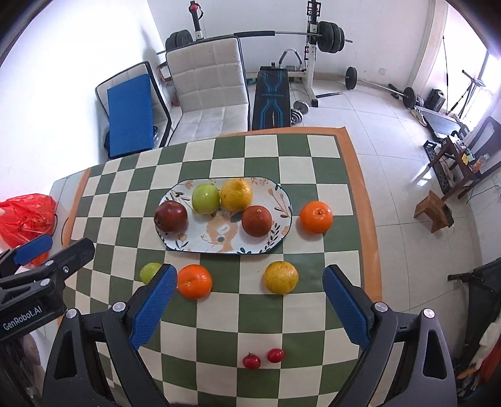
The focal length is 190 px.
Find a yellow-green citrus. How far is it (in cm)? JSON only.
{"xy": [281, 277], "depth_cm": 28.2}
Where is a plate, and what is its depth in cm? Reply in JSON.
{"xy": [200, 244], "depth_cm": 35.3}
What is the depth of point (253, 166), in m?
0.429
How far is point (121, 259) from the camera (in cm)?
37.0
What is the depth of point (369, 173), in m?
1.191
